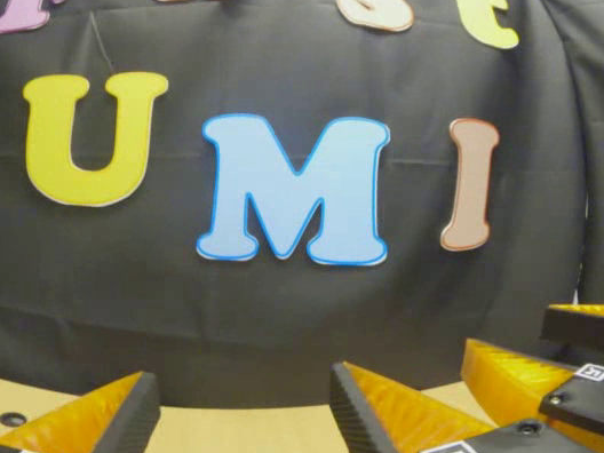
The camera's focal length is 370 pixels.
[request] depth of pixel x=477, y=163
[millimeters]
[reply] 791
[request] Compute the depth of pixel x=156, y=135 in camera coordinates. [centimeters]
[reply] 68.3
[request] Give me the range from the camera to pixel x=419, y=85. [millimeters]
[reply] 761
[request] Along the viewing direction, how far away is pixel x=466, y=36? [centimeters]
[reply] 77.5
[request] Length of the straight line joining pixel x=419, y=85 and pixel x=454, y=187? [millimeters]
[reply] 278
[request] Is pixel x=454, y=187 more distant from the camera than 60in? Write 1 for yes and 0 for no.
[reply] 0
